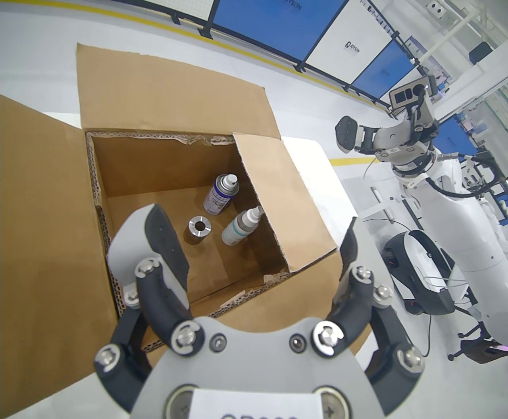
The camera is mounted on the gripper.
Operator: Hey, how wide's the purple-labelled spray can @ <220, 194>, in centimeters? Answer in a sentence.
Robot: Edge to edge, the purple-labelled spray can @ <220, 194> spans 4.1 centimeters.
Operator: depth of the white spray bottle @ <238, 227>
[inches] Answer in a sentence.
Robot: The white spray bottle @ <238, 227> lies at roughly 12.9 inches from the camera.
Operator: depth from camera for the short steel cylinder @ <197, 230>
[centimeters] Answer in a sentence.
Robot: From where the picture was taken, the short steel cylinder @ <197, 230> is about 32.3 centimeters away.
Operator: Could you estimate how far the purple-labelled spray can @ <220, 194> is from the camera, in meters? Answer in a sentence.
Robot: The purple-labelled spray can @ <220, 194> has a depth from the camera of 0.336 meters.
